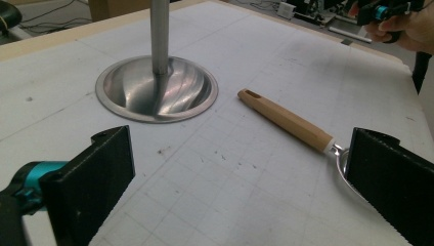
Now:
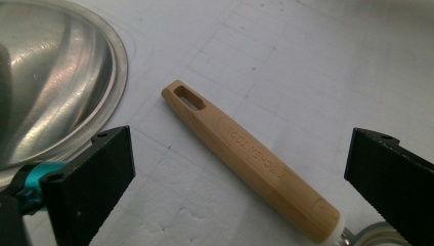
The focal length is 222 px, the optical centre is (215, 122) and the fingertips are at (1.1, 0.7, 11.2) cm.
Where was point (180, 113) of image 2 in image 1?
[249, 100]
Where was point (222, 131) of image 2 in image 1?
[271, 105]
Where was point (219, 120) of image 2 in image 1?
[269, 102]
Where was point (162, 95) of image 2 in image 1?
[237, 95]
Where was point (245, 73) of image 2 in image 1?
[276, 91]
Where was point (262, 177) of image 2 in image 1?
[292, 120]
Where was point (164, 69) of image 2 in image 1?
[234, 86]
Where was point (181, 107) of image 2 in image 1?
[249, 97]
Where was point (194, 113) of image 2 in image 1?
[257, 99]
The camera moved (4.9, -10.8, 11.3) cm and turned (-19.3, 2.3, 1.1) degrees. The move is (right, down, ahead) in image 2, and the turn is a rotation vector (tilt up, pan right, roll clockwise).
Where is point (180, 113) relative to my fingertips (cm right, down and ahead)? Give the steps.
Match in image 1: (249, 100)
Lens distortion: small
Corrected for the turn = (249, 100) rotated by (19.3, -2.3, -1.1) degrees = (241, 18)
Parallax in y = 18 - 113 = -95 px
Pixels from centre = 18 - 122 = -104 px
Depth = (focal length · move down - pixels from centre · move ahead) / parallax = (222 · (-10.8) - (-104) · 11.3) / (-95) = (-2397.6 - (-1175.2)) / (-95) = -1222.4 / (-95) = 12.9 cm
Right of the camera = (x - centre x) · depth / focal length = (180 - 215) · 12.9 / 222 = -2.0 cm
Down from the camera = (y - centre y) · depth / focal length = (113 - 122) · 12.9 / 222 = -0.5 cm
Offset = (right, down, depth) - fingertips = (-2.0, -0.5, 12.9) - (1.1, 0.7, 11.2) = (-3.1, -1.2, 1.7) cm
Would closing now pinch that exact spot? no
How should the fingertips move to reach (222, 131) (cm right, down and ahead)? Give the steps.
Match in image 1: (271, 105)
Lens distortion: small
Corrected for the turn = (271, 105) rotated by (19.3, -2.3, -1.1) degrees = (265, 24)
Parallax in y = 24 - 131 = -107 px
Pixels from centre = 24 - 122 = -98 px
Depth = (focal length · move down - pixels from centre · move ahead) / parallax = (222 · (-10.8) - (-98) · 11.3) / (-107) = (-2397.6 - (-1107.4)) / (-107) = -1290.2 / (-107) = 12.1 cm
Right of the camera = (x - centre x) · depth / focal length = (222 - 215) · 12.1 / 222 = 0.4 cm
Down from the camera = (y - centre y) · depth / focal length = (131 - 122) · 12.1 / 222 = 0.5 cm
Offset = (right, down, depth) - fingertips = (0.4, 0.5, 12.1) - (1.1, 0.7, 11.2) = (-0.7, -0.2, 0.9) cm
Would closing now pinch that exact spot? maybe
